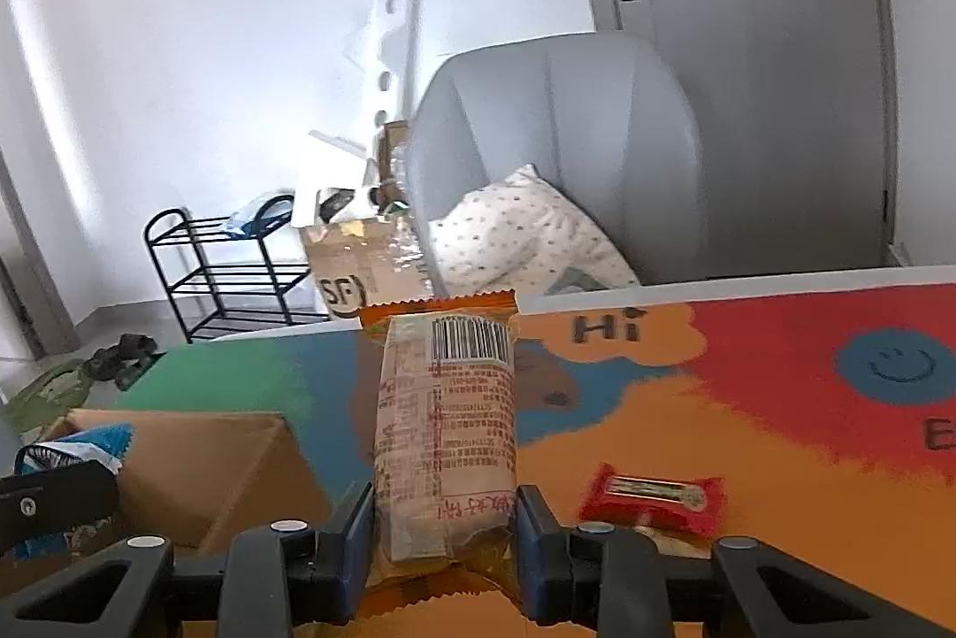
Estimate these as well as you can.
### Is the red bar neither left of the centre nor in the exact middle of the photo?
yes

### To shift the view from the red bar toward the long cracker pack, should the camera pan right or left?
left

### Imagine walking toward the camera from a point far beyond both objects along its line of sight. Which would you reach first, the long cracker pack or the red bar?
the red bar

